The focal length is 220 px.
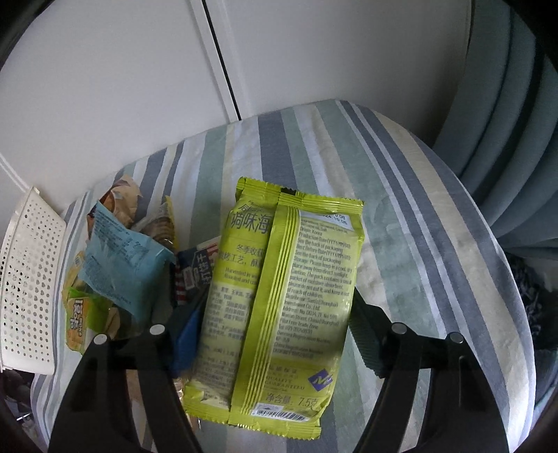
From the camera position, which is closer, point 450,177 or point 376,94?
point 450,177

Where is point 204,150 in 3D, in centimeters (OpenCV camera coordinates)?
(-8.4, -8.8, 21.8)

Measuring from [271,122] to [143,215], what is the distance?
171 mm

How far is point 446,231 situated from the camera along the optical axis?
13.7 centimetres

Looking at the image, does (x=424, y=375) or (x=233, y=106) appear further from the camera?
(x=233, y=106)

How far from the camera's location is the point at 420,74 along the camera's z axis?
0.556 feet

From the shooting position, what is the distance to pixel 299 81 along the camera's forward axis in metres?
0.181

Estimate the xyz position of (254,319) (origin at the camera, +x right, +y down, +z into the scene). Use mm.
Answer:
(-11, 37, 82)

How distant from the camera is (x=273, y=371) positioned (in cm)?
7.6

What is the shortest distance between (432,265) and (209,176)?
208mm

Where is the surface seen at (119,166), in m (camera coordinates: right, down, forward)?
(-0.204, -0.080, 0.208)

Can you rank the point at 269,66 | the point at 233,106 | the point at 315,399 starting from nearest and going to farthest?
the point at 315,399, the point at 269,66, the point at 233,106

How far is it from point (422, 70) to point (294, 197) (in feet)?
0.825

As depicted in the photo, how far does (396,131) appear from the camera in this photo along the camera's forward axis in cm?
19.1

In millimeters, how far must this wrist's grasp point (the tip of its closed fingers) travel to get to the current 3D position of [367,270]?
59

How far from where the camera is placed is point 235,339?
7.9 centimetres

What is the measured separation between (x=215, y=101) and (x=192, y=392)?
0.766 feet

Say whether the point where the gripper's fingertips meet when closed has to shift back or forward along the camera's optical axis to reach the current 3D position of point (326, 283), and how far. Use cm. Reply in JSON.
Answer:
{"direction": "back", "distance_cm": 3.9}

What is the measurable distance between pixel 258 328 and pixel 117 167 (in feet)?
0.867

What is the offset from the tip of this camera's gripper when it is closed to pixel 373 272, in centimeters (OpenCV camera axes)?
(6.2, -0.7, 0.5)

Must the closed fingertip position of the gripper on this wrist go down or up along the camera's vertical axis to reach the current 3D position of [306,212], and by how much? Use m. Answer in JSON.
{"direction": "up", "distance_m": 0.045}

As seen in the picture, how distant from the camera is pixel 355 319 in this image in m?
0.089

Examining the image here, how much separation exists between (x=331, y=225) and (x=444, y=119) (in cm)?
32.6

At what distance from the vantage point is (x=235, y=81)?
0.169 m

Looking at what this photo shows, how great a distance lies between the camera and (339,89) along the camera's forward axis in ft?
0.636

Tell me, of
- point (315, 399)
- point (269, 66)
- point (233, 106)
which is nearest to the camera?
point (315, 399)
